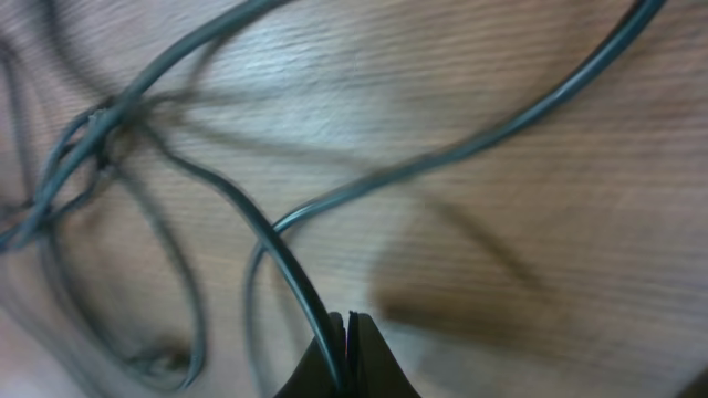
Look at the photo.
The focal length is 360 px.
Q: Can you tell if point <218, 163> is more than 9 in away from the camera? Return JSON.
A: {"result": false}
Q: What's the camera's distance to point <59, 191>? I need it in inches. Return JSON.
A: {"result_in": 6.9}
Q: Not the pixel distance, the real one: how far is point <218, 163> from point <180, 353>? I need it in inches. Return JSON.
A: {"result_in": 3.9}
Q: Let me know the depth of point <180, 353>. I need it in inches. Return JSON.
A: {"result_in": 6.3}
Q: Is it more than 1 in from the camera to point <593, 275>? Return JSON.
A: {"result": true}
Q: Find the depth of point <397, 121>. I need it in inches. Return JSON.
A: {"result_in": 3.2}
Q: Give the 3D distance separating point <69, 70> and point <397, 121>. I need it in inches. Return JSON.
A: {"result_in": 5.5}
